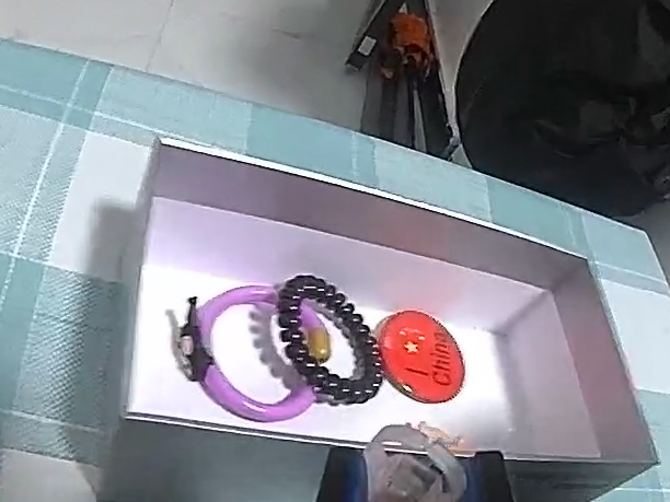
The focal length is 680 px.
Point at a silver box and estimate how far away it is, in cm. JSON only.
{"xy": [549, 395], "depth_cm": 28.2}
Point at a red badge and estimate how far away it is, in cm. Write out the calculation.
Location: (420, 355)
Edges: (409, 310), (433, 403)
Size in pixels = sqrt((433 - 409)^2 + (403 - 310)^2) = 96 px
Actual size ≈ 4.1 cm
Distance = focal length * actual size / size in pixels = 680 * 4.1 / 96 = 29.0 cm
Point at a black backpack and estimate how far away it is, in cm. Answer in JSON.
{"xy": [639, 25], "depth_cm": 47.2}
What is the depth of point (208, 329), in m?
0.23
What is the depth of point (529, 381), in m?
0.30
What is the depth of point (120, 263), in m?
0.23
